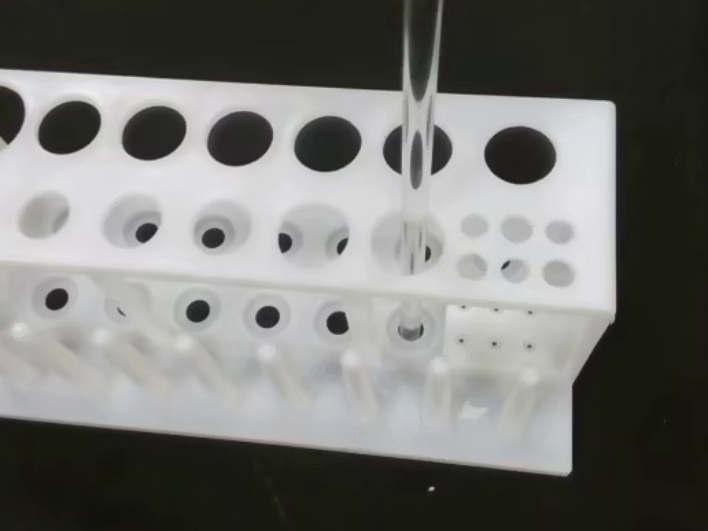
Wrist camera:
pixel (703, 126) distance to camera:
359 millimeters
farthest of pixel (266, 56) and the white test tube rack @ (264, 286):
pixel (266, 56)
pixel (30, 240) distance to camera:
262 millimeters
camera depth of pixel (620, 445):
311 millimeters
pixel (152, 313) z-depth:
302 millimeters
